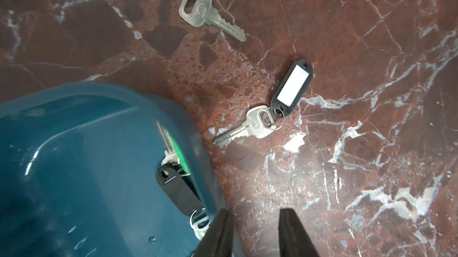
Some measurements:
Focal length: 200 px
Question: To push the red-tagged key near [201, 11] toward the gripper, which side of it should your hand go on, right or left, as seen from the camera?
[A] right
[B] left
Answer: B

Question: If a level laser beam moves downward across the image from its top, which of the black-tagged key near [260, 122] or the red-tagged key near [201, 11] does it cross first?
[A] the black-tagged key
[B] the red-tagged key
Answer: B

